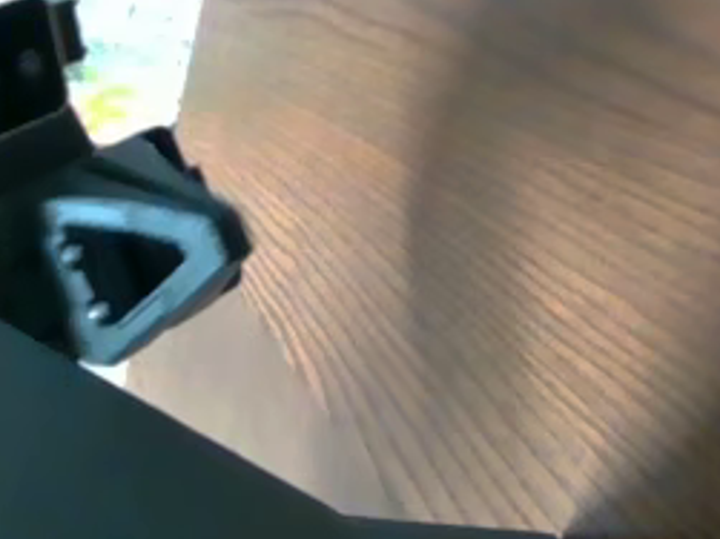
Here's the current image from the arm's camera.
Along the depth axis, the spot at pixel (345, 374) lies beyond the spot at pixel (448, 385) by 0.09m.
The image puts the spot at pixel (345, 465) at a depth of 0.48m.
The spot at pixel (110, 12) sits 1.09m from the camera.
